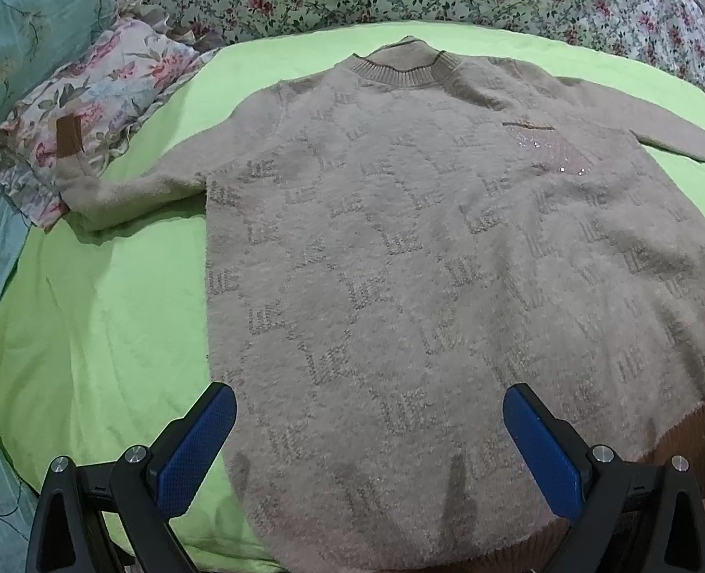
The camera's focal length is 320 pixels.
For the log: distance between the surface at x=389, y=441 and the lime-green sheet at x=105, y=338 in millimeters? 241
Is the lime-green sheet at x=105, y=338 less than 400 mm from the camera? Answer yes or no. Yes.
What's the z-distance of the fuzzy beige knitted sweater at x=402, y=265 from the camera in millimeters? 213
